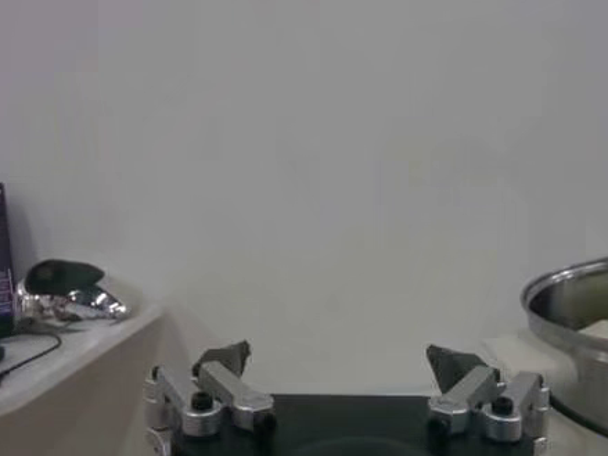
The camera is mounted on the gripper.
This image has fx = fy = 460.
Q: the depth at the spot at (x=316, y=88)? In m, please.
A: 0.718 m
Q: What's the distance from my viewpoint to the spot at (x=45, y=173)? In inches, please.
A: 32.0 in
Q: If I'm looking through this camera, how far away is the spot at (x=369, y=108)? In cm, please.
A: 70.8 cm
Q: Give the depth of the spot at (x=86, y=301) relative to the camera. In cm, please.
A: 73.8 cm
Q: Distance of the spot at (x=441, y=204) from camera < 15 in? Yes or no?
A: no
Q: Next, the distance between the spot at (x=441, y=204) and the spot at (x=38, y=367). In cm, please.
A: 59.2 cm
